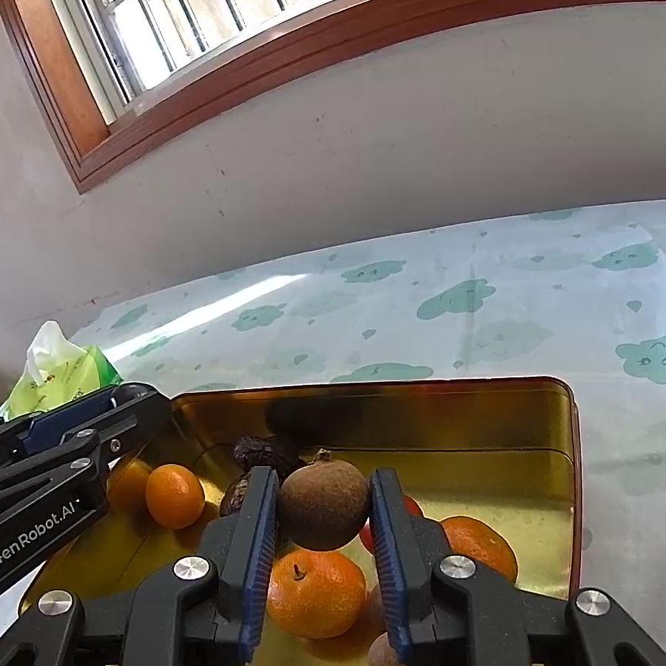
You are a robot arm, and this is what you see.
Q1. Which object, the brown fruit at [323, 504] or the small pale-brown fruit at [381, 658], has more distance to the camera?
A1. small pale-brown fruit

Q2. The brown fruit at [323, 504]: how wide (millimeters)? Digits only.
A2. 24

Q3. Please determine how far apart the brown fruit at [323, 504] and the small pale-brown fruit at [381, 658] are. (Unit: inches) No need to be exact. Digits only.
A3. 3

